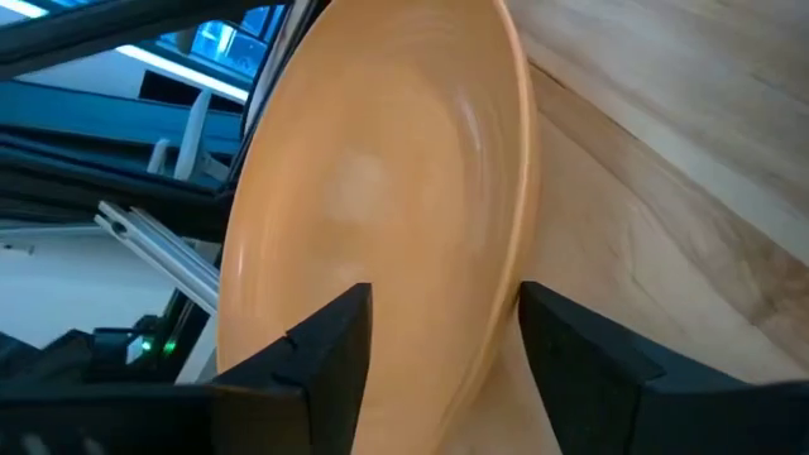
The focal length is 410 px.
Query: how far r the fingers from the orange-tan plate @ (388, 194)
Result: 2.9 in
